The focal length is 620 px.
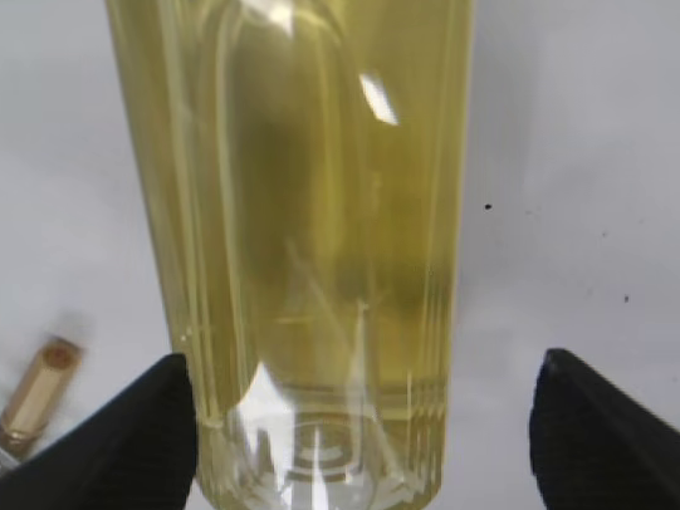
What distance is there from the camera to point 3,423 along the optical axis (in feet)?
0.675

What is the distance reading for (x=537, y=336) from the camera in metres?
0.181

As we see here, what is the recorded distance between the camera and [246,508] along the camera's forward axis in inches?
5.49

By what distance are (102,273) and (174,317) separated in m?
0.024

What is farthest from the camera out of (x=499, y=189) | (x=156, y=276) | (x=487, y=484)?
(x=487, y=484)

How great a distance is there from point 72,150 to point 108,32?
34 mm

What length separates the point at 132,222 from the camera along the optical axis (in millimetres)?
177

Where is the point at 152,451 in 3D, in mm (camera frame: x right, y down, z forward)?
(-29, 31, 99)

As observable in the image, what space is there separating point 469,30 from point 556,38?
0.80 inches

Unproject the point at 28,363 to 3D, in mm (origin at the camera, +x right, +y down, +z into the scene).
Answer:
(-101, 35, 208)

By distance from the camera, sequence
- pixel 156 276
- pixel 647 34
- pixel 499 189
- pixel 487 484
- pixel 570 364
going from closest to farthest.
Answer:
pixel 570 364 < pixel 647 34 < pixel 499 189 < pixel 156 276 < pixel 487 484

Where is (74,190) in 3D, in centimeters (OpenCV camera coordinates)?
(-7.3, -1.8, 17.4)

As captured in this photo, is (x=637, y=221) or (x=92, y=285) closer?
(x=637, y=221)

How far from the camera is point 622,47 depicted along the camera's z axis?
13.9 centimetres

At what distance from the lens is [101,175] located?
0.171m

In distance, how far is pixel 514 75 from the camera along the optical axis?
145mm

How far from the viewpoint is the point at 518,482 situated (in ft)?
0.693

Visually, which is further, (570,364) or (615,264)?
(615,264)

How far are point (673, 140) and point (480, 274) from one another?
59 mm

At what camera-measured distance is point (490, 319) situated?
18.0 cm

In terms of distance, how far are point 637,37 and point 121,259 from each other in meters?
0.148

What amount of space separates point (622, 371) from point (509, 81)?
0.316 feet

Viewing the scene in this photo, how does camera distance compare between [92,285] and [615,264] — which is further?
[92,285]
